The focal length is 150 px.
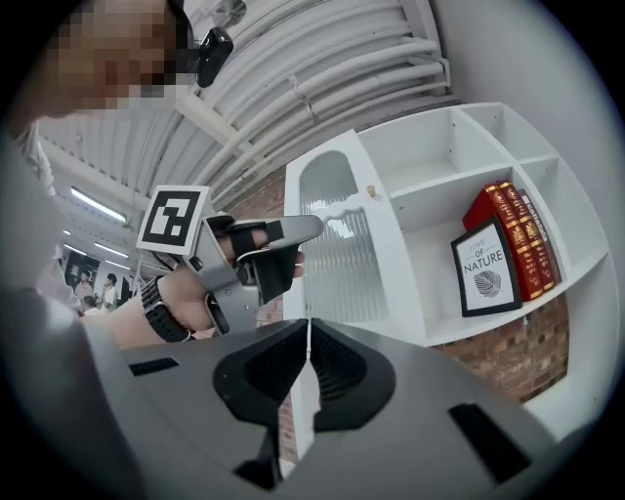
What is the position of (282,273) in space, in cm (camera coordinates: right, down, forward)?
(-3.8, 3.3, 18.7)

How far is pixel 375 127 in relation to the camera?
0.41 meters

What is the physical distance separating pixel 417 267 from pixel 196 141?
2143mm

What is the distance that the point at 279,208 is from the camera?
1015 mm

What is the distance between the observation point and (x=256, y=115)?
2.579 ft

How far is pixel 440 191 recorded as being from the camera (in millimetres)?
280

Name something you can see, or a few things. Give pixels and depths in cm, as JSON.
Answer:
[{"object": "door", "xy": [343, 254], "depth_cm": 32.9}]

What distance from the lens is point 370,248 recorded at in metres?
0.29

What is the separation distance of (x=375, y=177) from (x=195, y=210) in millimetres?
369

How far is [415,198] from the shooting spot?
0.31 metres

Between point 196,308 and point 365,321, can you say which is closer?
point 196,308

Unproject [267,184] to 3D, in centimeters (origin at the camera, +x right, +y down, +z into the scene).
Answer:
(-41.0, -59.1, 125.0)

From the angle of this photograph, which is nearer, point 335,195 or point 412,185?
point 335,195

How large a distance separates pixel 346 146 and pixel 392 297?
17.81 inches

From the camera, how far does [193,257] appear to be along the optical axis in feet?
0.33

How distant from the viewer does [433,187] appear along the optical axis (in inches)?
10.74

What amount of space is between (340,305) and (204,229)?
0.913ft

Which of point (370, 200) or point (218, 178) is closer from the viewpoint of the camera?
point (370, 200)
